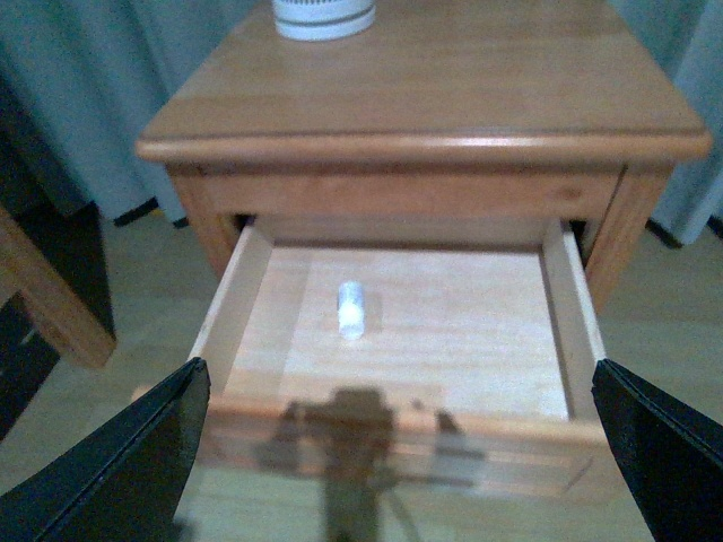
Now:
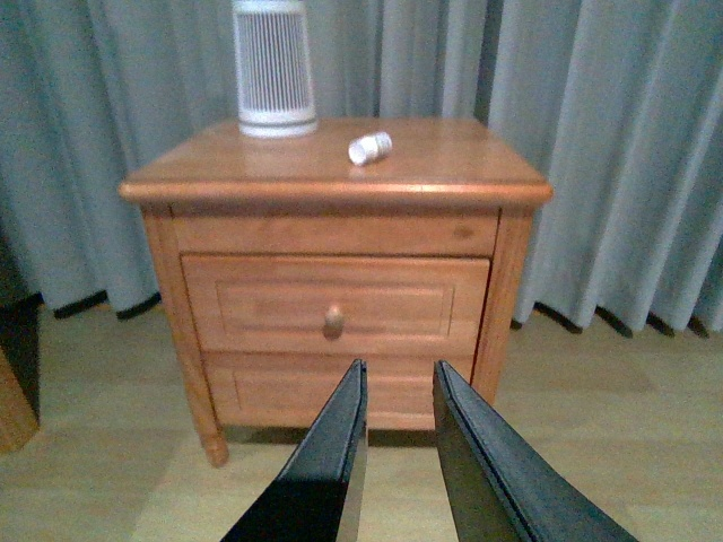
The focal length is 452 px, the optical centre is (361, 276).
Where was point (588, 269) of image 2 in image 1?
[707, 176]
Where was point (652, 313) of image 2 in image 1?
out of view
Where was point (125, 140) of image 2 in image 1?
[149, 33]
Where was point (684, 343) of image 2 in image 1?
out of view
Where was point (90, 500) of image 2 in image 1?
hidden
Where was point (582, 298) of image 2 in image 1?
[692, 209]
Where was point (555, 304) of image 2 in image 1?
[654, 213]
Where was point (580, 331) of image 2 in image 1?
[682, 246]
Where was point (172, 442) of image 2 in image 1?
hidden
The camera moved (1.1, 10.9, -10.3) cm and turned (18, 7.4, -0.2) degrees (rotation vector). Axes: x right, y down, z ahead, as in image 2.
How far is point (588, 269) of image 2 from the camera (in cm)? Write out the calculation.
Match in image 1: (707, 176)
Lens distortion: small
Without the rotation = (707, 176) rotated by (-18, -7.4, 0.2) degrees = (617, 323)
Disparity in y = 323 − 269 = 54 px
Pixels from centre = 323 − 276 = 47 px
Depth = (focal length × move down − pixels from centre × move ahead) / disparity = (452 × 10.9 − 47 × (-10.3)) / 54 = (4926.8 − (-484.1)) / 54 = 5410.9 / 54 = 100.2 cm
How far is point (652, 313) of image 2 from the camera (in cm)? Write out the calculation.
Match in image 1: out of view, so can't triangulate
Estimated depth ≈ 111.9 cm
